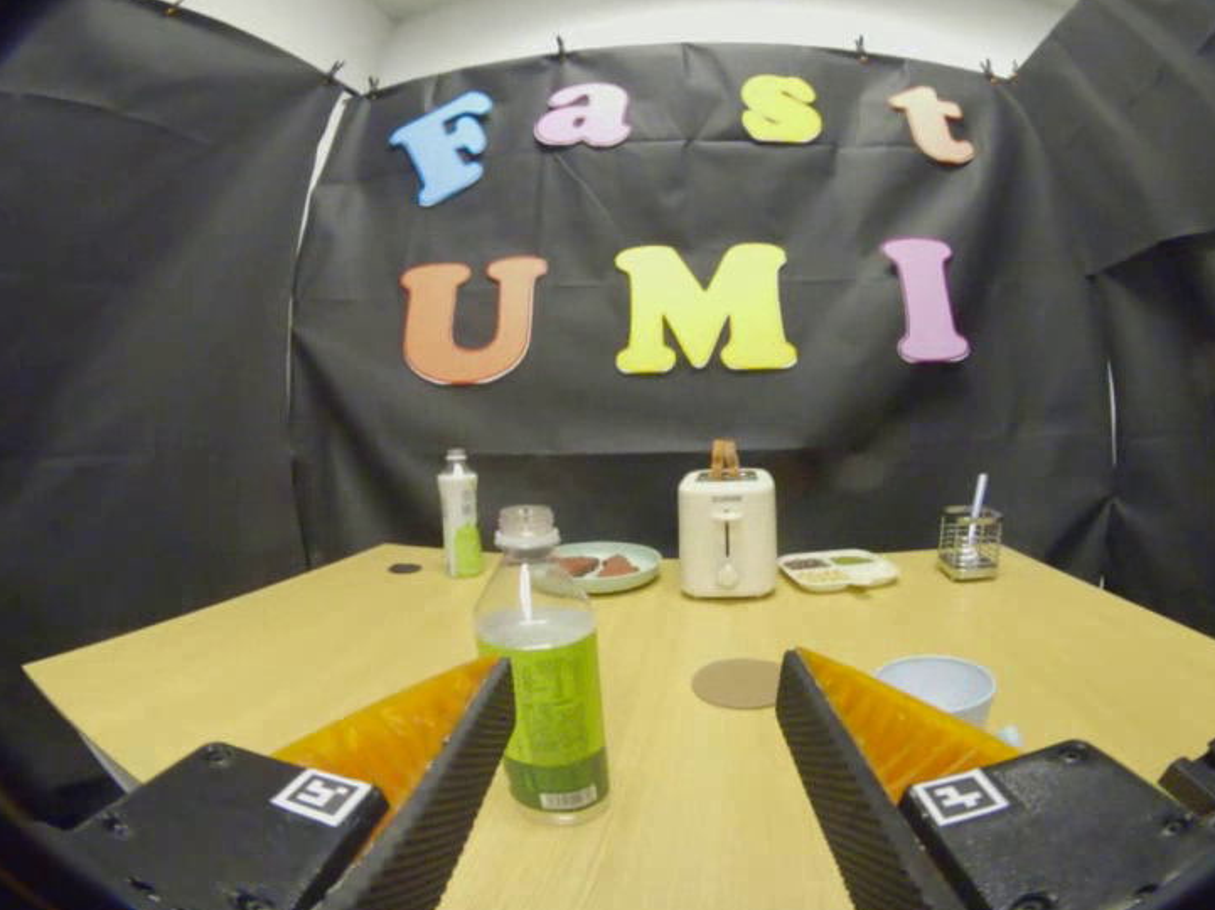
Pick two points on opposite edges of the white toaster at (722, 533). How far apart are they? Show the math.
Physical size ≈ 11.8 cm
Edges: (679, 533), (776, 533)
Size in pixels = 776 - 679 = 97 px
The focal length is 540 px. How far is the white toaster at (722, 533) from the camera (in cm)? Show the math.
Distance from the camera = focal length × physical size / size in pixels = 540 × 11.8 / 97 = 65.7 cm
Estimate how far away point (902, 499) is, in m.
0.922
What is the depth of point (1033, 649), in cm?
37.5
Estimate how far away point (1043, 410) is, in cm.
89.1
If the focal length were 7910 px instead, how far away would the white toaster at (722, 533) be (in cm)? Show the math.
Distance from the camera = focal length × physical size / size in pixels = 7910 × 11.8 / 97 = 962.2 cm
